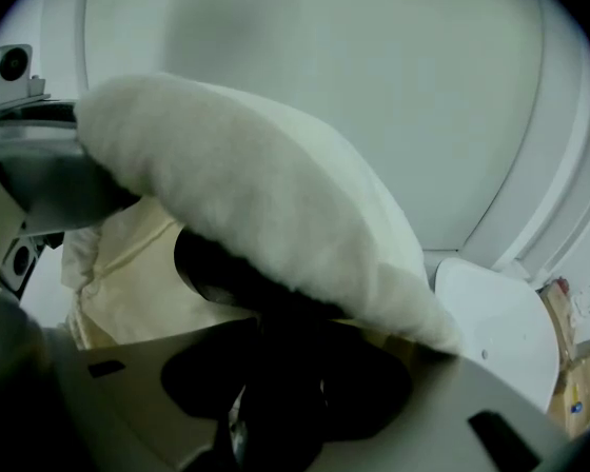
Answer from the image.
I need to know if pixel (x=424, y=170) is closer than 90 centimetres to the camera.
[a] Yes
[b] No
a
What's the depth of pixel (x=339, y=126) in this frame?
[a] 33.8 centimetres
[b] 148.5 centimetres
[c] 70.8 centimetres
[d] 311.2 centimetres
a
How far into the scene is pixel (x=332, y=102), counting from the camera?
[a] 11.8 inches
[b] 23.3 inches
a
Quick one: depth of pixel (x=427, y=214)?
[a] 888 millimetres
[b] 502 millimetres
b
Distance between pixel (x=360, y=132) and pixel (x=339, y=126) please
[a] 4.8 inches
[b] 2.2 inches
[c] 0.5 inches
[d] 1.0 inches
b
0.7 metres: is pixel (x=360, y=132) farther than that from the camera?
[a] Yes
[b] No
b
